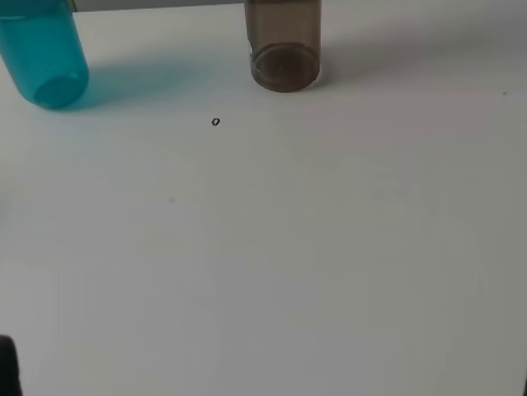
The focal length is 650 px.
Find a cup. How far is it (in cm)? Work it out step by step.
Pixel: (26, 11)
Opposite edges: (3, 58), (74, 23)
Size in the image = √((74 − 3)² + (58 − 23)²) = 79 px
Real size ≈ 6.2 cm
Distance from the camera = focal length × real size / size in the image = 650 × 6.2 / 79 = 51.0 cm
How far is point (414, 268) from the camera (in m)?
0.420
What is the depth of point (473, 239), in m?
0.434
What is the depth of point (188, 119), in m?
0.543
